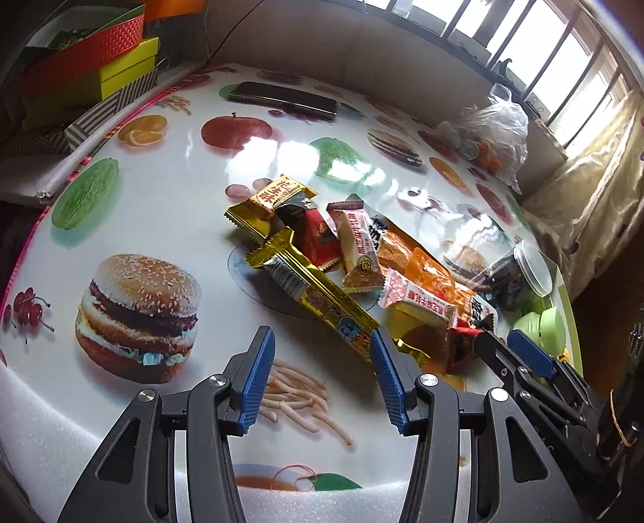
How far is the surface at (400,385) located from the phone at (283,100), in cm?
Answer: ~36.1 centimeters
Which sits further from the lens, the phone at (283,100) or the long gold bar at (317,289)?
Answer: the phone
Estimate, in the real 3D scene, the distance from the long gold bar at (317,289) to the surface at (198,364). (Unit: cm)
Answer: ~8.3 centimeters
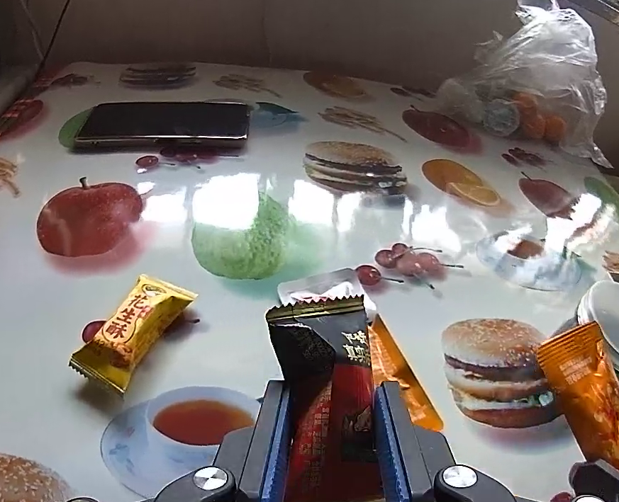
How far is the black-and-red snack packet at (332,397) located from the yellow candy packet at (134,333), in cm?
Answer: ~13.9 centimeters
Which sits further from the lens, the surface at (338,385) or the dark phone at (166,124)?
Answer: the dark phone at (166,124)
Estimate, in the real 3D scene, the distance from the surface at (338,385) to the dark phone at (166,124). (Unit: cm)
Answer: ~33.2 centimeters
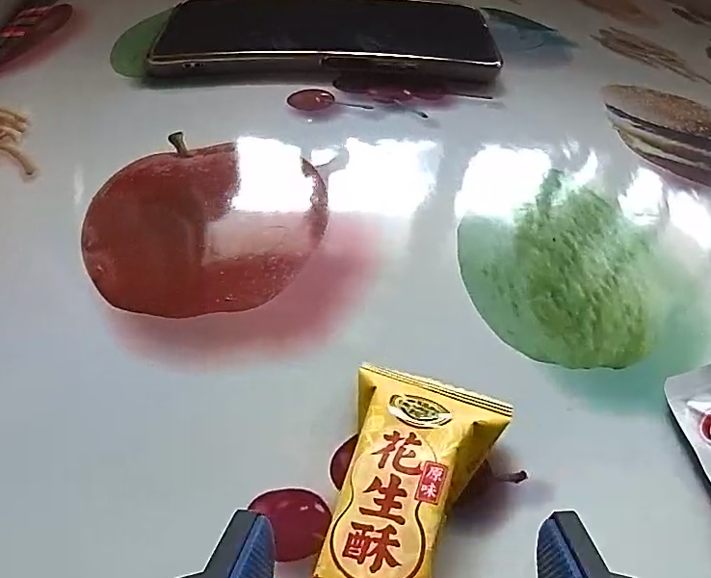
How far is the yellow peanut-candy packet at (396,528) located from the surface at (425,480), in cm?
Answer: ~1.3 centimeters
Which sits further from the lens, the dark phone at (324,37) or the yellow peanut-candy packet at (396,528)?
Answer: the dark phone
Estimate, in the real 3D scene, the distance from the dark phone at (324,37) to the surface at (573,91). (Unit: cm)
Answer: ~12.0 centimeters
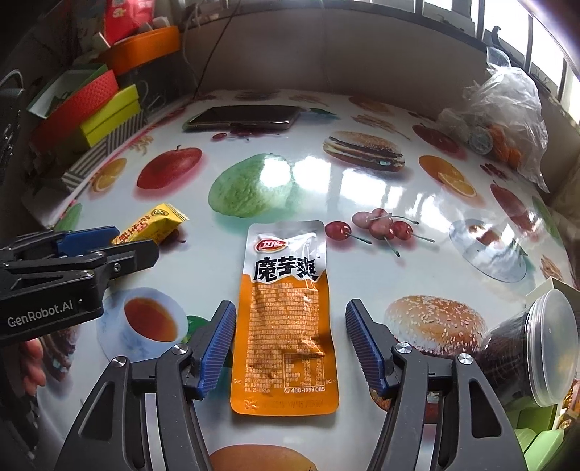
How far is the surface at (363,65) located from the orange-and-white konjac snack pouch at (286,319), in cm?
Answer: ~46.6 centimeters
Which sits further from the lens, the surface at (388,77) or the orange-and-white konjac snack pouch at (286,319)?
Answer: the surface at (388,77)
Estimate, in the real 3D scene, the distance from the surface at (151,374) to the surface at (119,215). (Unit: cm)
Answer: ~18.3 centimeters
